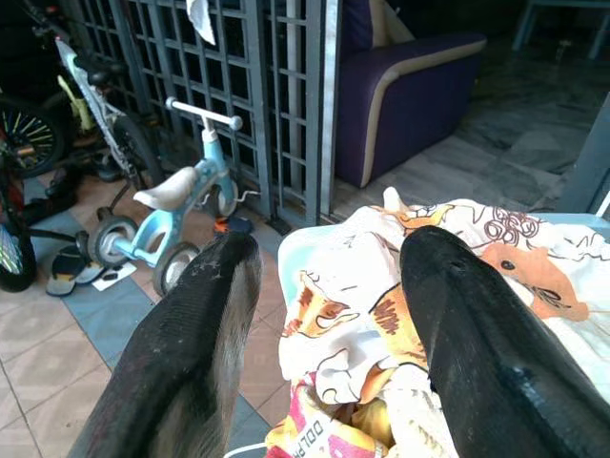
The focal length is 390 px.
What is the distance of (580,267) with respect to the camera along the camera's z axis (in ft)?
0.842

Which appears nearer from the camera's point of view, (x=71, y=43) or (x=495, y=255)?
(x=495, y=255)

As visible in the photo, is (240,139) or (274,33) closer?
(274,33)

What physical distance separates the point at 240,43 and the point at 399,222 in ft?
3.831

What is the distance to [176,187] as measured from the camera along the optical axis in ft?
3.908

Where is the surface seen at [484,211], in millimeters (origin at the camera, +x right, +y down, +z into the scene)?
(129, -12, 286)

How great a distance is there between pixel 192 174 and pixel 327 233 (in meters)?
0.947

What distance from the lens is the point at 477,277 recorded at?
72mm

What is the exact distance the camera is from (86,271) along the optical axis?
4.027 ft

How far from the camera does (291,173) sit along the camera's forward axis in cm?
133.8

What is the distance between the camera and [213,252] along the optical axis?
3.25 inches

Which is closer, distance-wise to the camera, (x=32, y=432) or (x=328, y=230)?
(x=328, y=230)

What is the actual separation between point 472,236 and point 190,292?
0.247m

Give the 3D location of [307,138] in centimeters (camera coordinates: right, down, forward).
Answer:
(-1.2, -27.6, 119.2)

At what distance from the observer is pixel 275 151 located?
1.325 metres

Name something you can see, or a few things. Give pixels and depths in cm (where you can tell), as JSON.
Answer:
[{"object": "printed cloth", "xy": [367, 270], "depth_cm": 23.2}, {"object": "purple sofa", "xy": [409, 85]}]

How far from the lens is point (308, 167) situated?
1.235m

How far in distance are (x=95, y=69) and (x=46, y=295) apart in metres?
0.786
